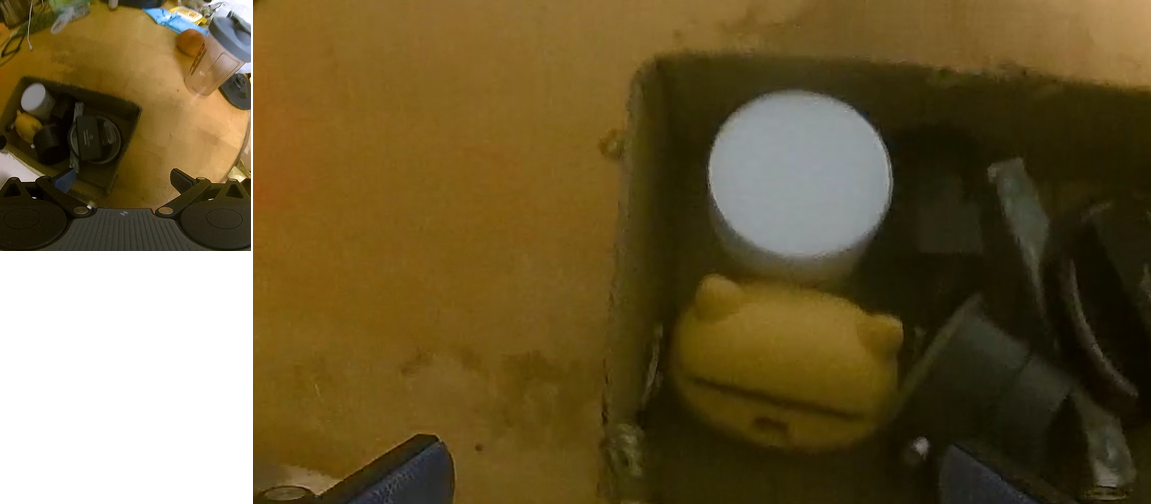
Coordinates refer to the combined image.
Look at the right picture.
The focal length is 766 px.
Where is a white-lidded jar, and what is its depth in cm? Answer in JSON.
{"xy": [797, 182], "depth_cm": 21.4}
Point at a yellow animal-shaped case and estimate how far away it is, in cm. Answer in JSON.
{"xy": [788, 377], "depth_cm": 21.2}
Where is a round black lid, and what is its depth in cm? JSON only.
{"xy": [1135, 294], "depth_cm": 21.1}
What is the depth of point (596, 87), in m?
0.302
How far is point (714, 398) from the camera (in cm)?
22.2
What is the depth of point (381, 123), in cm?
30.4
